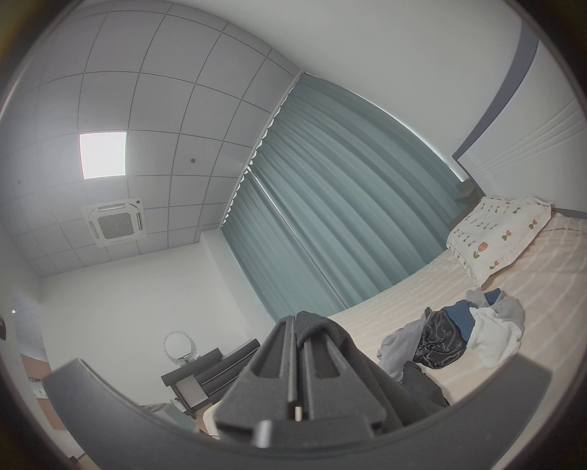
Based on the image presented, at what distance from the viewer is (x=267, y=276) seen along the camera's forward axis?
8.462ft

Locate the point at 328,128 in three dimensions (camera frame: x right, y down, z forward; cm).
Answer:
(38.9, -118.6, 152.3)

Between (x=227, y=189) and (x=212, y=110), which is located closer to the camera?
(x=212, y=110)

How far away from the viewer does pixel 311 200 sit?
1.820 metres

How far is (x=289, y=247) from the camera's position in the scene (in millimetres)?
2164

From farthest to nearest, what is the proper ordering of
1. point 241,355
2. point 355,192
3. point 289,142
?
point 241,355 > point 289,142 > point 355,192

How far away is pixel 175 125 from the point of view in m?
1.290

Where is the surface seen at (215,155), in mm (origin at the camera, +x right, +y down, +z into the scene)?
(-1096, -1131, 1961)

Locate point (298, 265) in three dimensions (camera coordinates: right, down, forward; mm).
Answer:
(79, 405, 2113)

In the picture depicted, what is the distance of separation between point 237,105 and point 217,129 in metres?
0.399

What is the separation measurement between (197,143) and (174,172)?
51.2 centimetres

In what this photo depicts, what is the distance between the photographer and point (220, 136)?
69.70 inches

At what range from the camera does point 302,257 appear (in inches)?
80.80

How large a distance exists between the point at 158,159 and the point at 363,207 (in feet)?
7.954

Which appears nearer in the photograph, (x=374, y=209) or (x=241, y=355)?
(x=374, y=209)

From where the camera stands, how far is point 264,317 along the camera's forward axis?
2.710 m

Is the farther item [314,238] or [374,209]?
[314,238]

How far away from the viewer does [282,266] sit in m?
2.319

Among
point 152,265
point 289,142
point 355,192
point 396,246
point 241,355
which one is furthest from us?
point 152,265

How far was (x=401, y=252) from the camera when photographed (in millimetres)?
1301

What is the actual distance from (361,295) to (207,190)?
8.868 feet

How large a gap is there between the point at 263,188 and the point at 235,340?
2.680 metres

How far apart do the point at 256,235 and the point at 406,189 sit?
217.3cm
